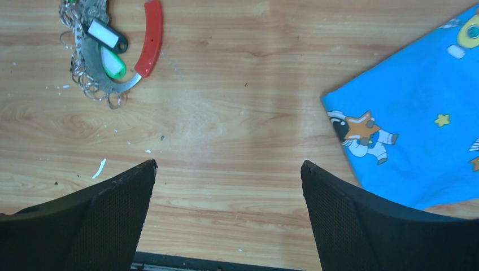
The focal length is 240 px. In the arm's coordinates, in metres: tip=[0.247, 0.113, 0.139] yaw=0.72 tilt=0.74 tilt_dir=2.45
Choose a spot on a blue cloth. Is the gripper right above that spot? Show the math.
Blue cloth: pixel (403, 112)
Where the gripper would land: (247, 137)
Offset right in the image ~ 0.151 m
Offset up in the image ~ 0.030 m
Image right, in the arm's axes = (cos(yaw), sin(yaw)) = (cos(0.72), sin(0.72)) = (0.752, 0.659)
Image up, in the arm's axes = (-sin(yaw), cos(yaw)) = (-0.659, 0.752)
Move = offset right * image right + offset up * image up = 0.151 * (0.752, 0.659) + 0.030 * (-0.659, 0.752) = (0.094, 0.122) m
Target = tip + move = (0.247, 0.113) + (0.094, 0.122) = (0.341, 0.235) m
Length of the move = sqrt(0.094**2 + 0.122**2) = 0.154 m
Lined up (within 0.02 m)? 0.154 >= 0.02, so no
